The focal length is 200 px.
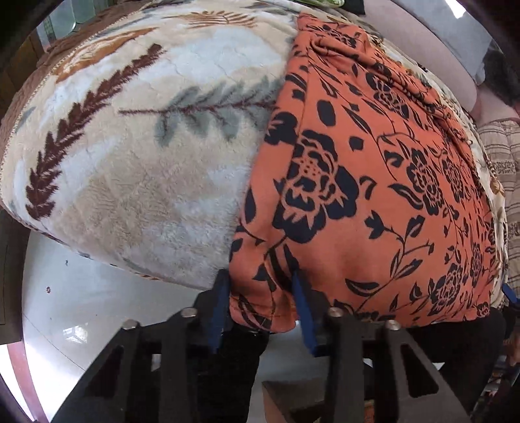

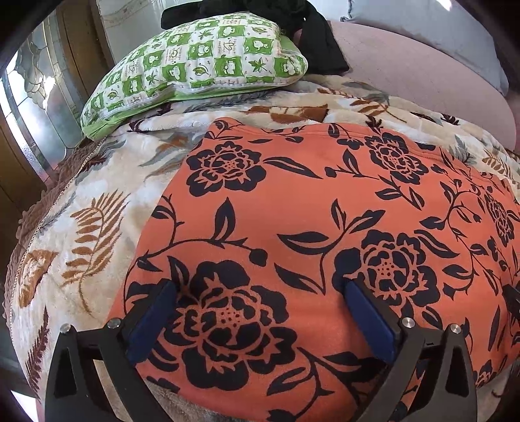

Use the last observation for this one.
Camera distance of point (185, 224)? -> 0.142 m
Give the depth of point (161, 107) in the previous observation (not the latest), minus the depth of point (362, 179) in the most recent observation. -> -0.034 m
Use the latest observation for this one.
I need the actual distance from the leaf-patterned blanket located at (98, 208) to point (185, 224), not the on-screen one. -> 0.197 m
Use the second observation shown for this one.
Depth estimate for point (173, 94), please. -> 0.326 m
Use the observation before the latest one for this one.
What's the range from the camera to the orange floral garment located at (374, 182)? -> 0.141 m
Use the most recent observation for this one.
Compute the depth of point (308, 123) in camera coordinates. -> 0.238 m
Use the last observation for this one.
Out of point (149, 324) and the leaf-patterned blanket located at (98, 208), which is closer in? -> point (149, 324)
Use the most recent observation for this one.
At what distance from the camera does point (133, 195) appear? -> 0.217 m
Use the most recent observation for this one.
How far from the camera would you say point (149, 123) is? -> 0.328 m
